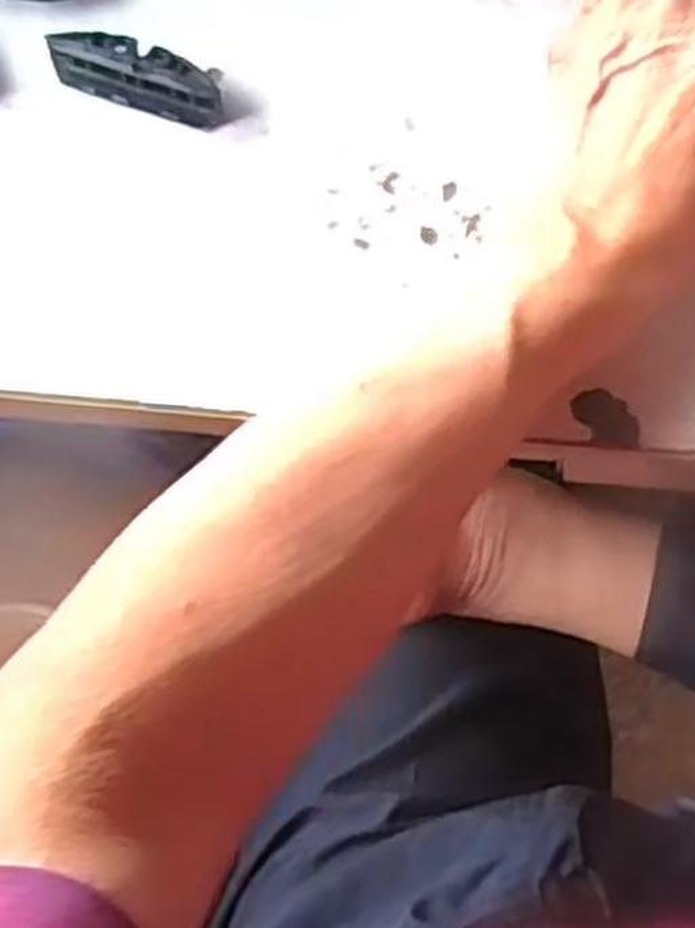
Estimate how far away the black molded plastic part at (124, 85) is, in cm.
41.2
